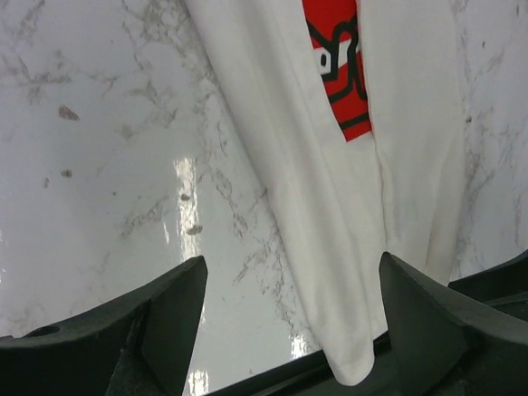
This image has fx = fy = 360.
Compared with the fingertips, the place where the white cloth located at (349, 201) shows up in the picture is higher.
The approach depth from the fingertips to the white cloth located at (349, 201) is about 14.3 cm.
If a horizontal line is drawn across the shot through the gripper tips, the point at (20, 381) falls below it.
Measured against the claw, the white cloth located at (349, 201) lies right.
